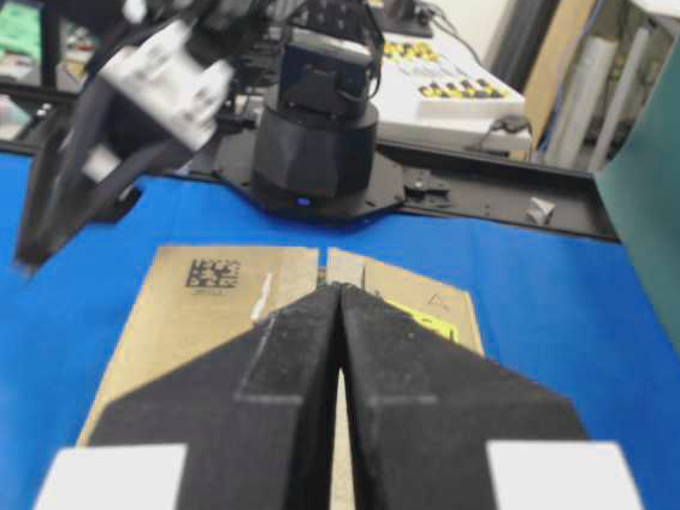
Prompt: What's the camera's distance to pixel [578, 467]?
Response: About 3 in from the camera.

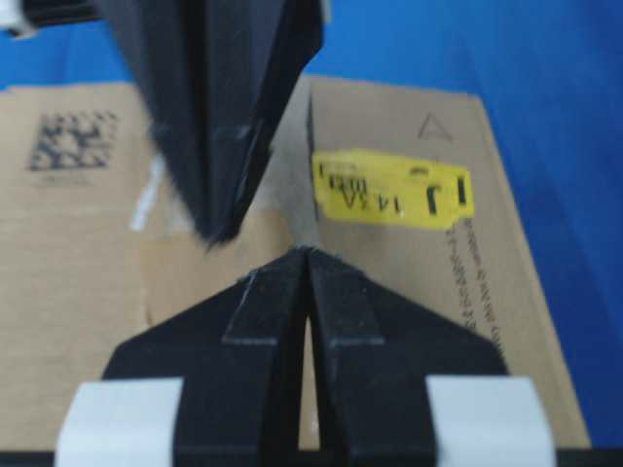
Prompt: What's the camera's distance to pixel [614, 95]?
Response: About 18 in from the camera.

